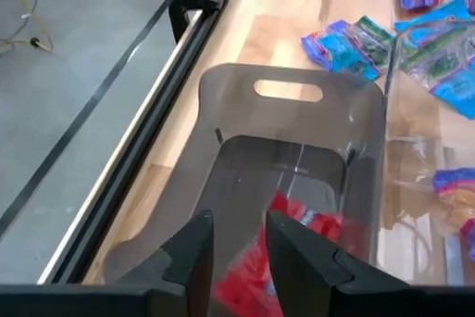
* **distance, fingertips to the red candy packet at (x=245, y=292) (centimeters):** 12.1
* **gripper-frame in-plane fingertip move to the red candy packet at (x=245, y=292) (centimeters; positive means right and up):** 1.3, -9.7
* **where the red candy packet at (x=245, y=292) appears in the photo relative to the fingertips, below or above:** below
